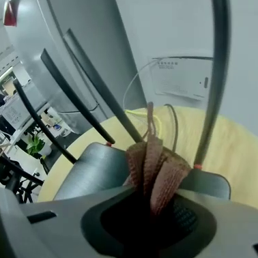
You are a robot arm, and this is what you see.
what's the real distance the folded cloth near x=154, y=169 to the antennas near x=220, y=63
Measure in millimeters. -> 94 millimeters.
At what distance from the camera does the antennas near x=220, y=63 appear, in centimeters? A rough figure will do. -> 4 centimeters.
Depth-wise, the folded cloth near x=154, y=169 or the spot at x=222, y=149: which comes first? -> The folded cloth near x=154, y=169.
